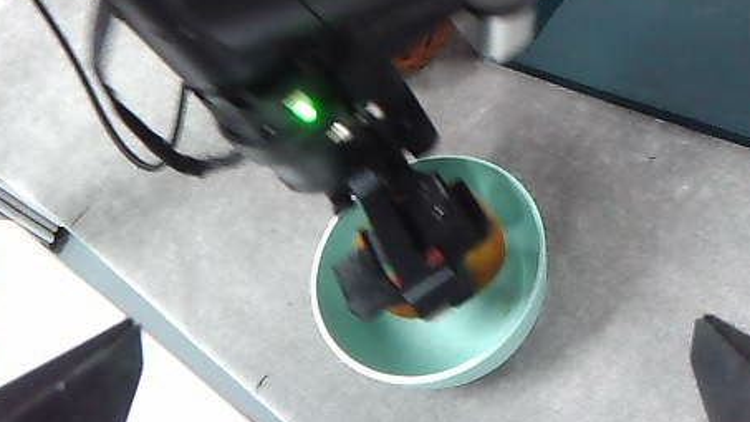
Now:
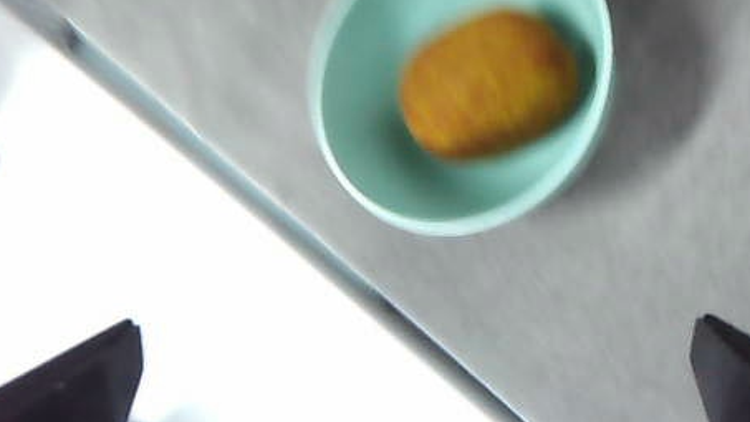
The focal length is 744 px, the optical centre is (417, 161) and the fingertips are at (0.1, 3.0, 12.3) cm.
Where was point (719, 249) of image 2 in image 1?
[629, 419]
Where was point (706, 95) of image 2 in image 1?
[613, 300]
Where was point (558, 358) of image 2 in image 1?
out of view
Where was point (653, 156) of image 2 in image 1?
[575, 345]
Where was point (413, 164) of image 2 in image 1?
[375, 323]
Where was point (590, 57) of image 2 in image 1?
[529, 259]
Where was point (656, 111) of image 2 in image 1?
[576, 311]
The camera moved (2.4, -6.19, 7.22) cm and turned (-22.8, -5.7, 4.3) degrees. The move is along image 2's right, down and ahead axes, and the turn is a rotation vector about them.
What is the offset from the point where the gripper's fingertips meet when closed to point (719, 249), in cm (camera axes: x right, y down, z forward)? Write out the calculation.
Match in image 1: (629, 419)
Lens distortion: small
Without the rotation = (629, 419) rotated by (22.8, 5.7, -4.3) degrees = (707, 98)
Parallax in y = 98 - 249 = -151 px
Pixels from centre = 98 - 161 = -63 px
Depth = (focal length · move down - pixels from centre · move ahead) / parallax = (744 · (-6.19) - (-63) · 7.22) / (-151) = (-4605.36 - (-454.86)) / (-151) = -4150.5 / (-151) = 27.5 cm
Right of the camera = (x - centre x) · depth / focal length = (719 - 417) · 27.5 / 744 = 11.2 cm
Down from the camera = (y - centre y) · depth / focal length = (249 - 161) · 27.5 / 744 = 3.3 cm
From the fingertips = (right, down, depth) - fingertips = (11.2, 3.3, 27.5) - (0.1, 3.0, 12.3) = (11.1, 0.3, 15.2) cm
Between the fingers? no
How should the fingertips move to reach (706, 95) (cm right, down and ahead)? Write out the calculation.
Match in image 1: (613, 300)
Lens distortion: small
Without the rotation = (613, 300) rotated by (22.8, 5.7, -4.3) degrees = (697, -19)
Parallax in y = -19 - 95 = -114 px
Pixels from centre = -19 - 161 = -180 px
Depth = (focal length · move down - pixels from centre · move ahead) / parallax = (744 · (-6.19) - (-180) · 7.22) / (-114) = (-4605.36 - (-1299.6)) / (-114) = -3305.76 / (-114) = 29.0 cm
Right of the camera = (x - centre x) · depth / focal length = (706 - 417) · 29.0 / 744 = 11.3 cm
Down from the camera = (y - centre y) · depth / focal length = (95 - 161) · 29.0 / 744 = -2.6 cm
From the fingertips = (right, down, depth) - fingertips = (11.3, -2.6, 29.0) - (0.1, 3.0, 12.3) = (11.2, -5.6, 16.7) cm
Between the fingers? no
